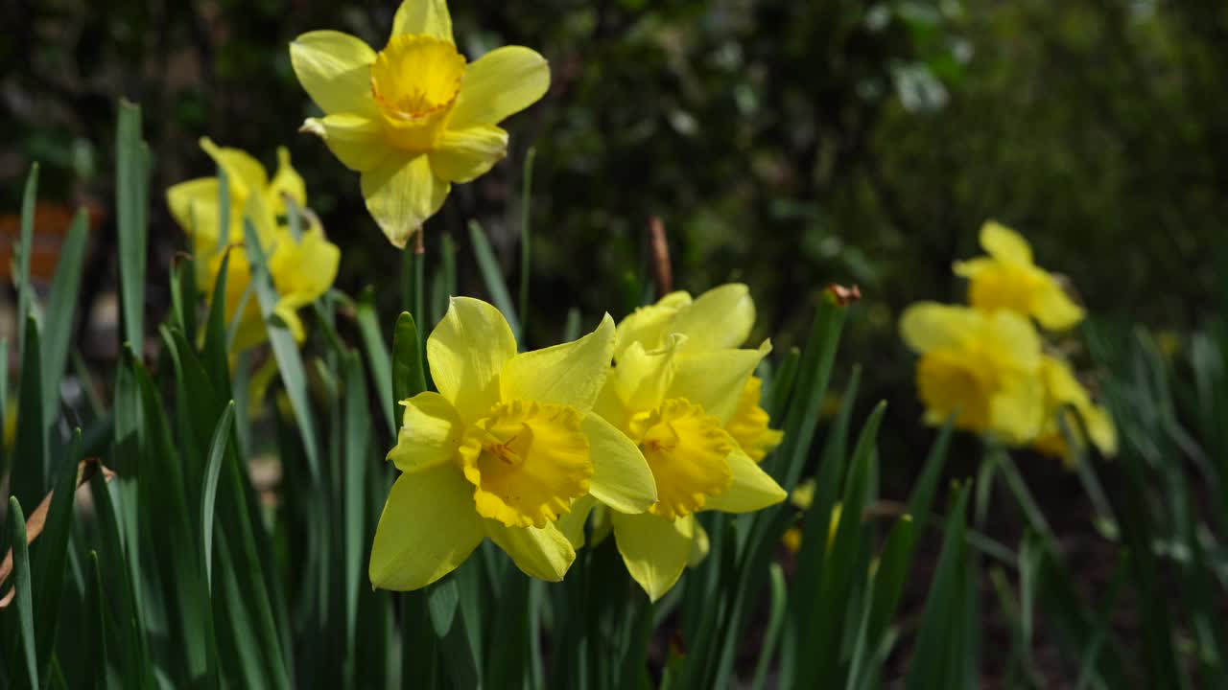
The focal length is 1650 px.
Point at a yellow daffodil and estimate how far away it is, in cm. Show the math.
Location: (503, 452)
Opposite edges: (397, 587), (608, 317)
Span in the image = √((608 − 397)² + (587 − 317)²) = 343 px
True span ≈ 10.2 cm
Depth = focal length × true span / span in the image = 1650 × 10.2 / 343 = 49.1 cm
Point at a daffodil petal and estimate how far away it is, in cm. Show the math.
Location: (424, 529)
Opposite edges: (386, 588), (460, 471)
Span in the image = √((460 − 386)² + (588 − 471)²) = 138 px
True span ≈ 4.1 cm
Depth = focal length × true span / span in the image = 1650 × 4.1 / 138 = 49.0 cm
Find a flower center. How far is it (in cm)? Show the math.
Location: (527, 462)
Opposite edges: (474, 489), (583, 435)
Span in the image = √((583 − 474)² + (489 − 435)²) = 122 px
True span ≈ 3.6 cm
Depth = focal length × true span / span in the image = 1650 × 3.6 / 122 = 48.7 cm
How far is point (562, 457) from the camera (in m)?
0.483
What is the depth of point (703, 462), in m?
0.517
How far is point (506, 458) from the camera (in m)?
0.494
